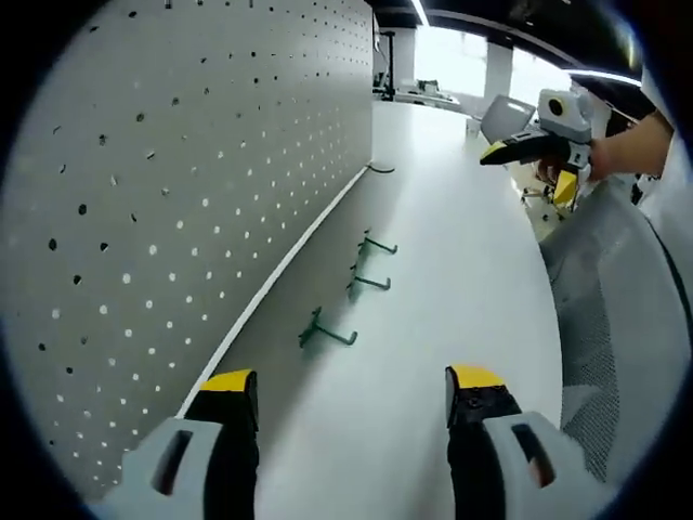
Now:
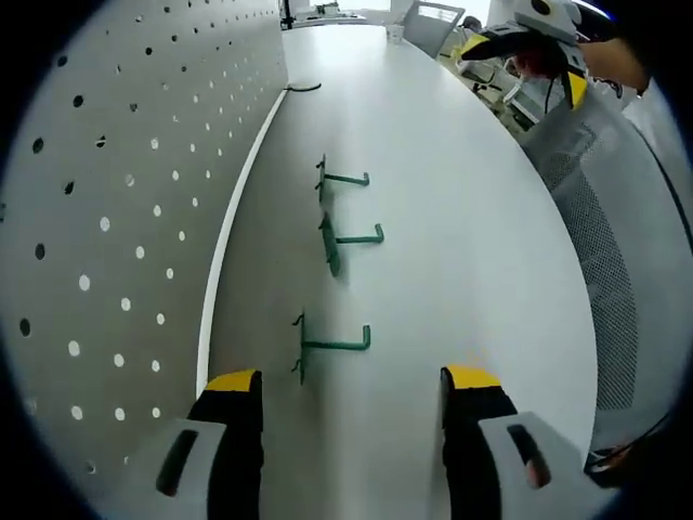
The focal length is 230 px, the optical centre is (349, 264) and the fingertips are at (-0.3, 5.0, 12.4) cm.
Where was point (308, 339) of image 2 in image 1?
[317, 323]
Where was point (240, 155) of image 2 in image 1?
[310, 214]
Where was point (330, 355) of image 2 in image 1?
[326, 339]
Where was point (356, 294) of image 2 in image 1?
[357, 311]
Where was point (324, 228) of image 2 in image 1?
[354, 268]
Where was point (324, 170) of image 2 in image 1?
[367, 235]
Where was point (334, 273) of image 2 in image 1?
[349, 295]
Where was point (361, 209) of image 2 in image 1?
[382, 266]
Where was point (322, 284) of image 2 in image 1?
[339, 298]
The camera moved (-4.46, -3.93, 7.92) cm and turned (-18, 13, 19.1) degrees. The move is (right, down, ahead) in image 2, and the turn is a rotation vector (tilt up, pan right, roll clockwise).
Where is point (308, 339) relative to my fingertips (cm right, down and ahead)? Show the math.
In image 1: (317, 323)
Lens distortion: small
Without the rotation = (317, 323) rotated by (18, -13, -19.1) degrees = (274, 268)
Shift in y = 268 - 339 = -71 px
Pixels from centre = 268 - 264 = 4 px
Depth = (focal length × move down - pixels from centre × move ahead) / shift = (230 × (-3.93) - 4 × 7.92) / (-71) = (-903.9 - 31.68) / (-71) = -935.58 / (-71) = 13.2 cm
Right of the camera ≈ -2.5 cm
Down from the camera ≈ 4.5 cm
From the fingertips = (right, down, depth) - fingertips = (-2.5, 4.5, 13.2) - (-0.3, 5.0, 12.4) = (-2.2, -0.5, 0.8) cm
Is that point where the fingertips would close? maybe
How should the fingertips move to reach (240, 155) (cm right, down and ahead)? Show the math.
In image 1: (310, 214)
Lens distortion: too large to triangulate
Depth ≈ 18.0 cm
Right of the camera ≈ -10.2 cm
Down from the camera ≈ -10.3 cm
From the fingertips = (right, down, depth) - fingertips = (-10.2, -10.3, 18.0) - (-0.3, 5.0, 12.4) = (-9.9, -15.3, 5.6) cm
Is that point where the fingertips would close? no
